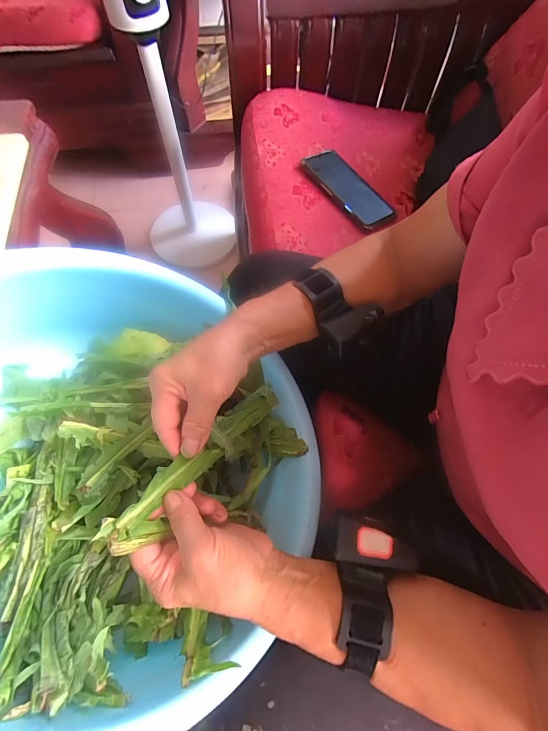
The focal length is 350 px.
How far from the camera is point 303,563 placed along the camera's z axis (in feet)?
0.900

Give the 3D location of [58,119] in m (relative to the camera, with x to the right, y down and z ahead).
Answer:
(-0.637, -0.727, 1.039)

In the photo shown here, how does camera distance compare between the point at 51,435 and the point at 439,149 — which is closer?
the point at 51,435

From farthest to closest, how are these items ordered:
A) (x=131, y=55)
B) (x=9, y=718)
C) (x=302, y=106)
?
(x=131, y=55) > (x=302, y=106) > (x=9, y=718)

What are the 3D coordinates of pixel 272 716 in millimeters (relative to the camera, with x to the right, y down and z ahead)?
(-1, 246, 246)

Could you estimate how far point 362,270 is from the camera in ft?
1.147

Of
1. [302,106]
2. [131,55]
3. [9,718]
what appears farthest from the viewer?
[131,55]

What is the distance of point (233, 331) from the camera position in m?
0.295

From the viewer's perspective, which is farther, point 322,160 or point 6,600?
point 322,160

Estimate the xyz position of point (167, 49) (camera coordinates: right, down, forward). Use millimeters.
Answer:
(-301, -894, 994)

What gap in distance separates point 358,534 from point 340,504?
0.391 ft

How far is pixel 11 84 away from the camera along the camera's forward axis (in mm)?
939

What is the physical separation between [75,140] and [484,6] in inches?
43.87

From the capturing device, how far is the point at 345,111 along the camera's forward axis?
2.246ft

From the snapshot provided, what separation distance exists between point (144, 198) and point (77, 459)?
1.153 meters

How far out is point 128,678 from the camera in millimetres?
257

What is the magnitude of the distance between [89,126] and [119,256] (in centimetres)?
102.5

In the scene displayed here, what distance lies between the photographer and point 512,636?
24.3cm

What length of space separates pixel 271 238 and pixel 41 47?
90.2 cm

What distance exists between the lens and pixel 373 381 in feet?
1.531

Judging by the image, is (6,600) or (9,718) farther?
(6,600)

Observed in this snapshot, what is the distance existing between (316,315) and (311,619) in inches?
9.60

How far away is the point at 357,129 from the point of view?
2.194ft
